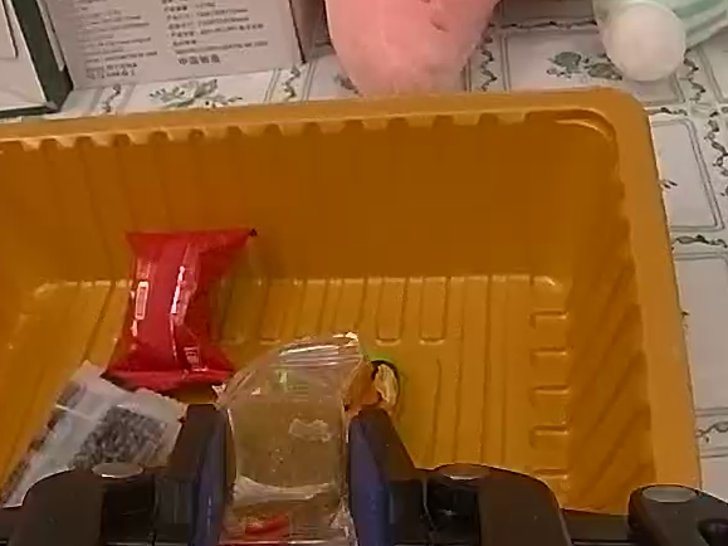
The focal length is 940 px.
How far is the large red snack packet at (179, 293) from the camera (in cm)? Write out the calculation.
Real span ≈ 5.6 cm
Edges: (167, 390), (188, 232)
Span in pixels = √((188 − 167)² + (390 − 232)²) = 159 px
Depth = focal length × real span ÷ span in pixels = 940 × 5.6 ÷ 159 = 33.1 cm
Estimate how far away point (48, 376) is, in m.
0.346
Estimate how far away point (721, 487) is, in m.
0.257
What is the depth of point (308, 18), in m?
0.486
